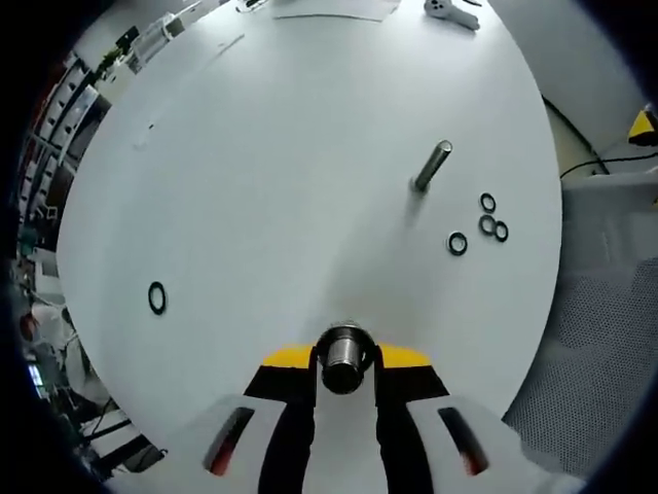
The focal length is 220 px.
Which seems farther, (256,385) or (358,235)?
(358,235)

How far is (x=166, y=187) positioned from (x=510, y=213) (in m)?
0.362

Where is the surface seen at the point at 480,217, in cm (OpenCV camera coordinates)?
(12.1, -2.6, 15.9)

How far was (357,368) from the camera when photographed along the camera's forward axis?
0.280ft

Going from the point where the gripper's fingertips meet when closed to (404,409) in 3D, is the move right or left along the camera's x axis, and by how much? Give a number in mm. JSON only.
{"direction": "right", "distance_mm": 23}

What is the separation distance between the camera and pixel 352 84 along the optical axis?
18.7cm

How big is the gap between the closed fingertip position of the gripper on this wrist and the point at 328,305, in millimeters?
32

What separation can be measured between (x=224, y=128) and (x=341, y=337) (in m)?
0.233

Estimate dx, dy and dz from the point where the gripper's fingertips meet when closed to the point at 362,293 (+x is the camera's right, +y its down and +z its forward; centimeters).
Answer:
(1.8, -1.7, 3.1)

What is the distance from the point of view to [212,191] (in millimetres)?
174

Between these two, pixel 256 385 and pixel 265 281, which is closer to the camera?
pixel 256 385

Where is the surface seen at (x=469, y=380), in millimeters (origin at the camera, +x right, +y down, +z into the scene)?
(111, 115, 138)

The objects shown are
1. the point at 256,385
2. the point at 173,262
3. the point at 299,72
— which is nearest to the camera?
the point at 256,385

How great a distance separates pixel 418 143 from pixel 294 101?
0.439 feet

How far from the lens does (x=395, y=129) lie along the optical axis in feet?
0.576

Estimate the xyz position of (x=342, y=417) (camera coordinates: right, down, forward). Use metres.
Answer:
(0.001, 0.139, 0.139)

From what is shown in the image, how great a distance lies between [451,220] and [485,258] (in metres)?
0.045

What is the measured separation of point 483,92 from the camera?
185 millimetres

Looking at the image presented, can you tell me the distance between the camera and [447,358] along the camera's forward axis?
0.144 meters

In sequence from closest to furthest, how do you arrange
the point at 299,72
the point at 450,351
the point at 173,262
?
the point at 450,351 < the point at 173,262 < the point at 299,72

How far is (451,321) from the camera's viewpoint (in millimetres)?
148

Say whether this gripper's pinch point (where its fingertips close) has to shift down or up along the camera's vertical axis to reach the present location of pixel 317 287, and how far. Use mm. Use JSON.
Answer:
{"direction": "up", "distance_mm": 21}

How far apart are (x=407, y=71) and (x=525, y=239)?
232mm

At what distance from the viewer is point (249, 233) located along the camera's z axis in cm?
16.6

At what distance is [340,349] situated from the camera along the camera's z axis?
107mm

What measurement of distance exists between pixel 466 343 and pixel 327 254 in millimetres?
135

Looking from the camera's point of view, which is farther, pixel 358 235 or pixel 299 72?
pixel 299 72
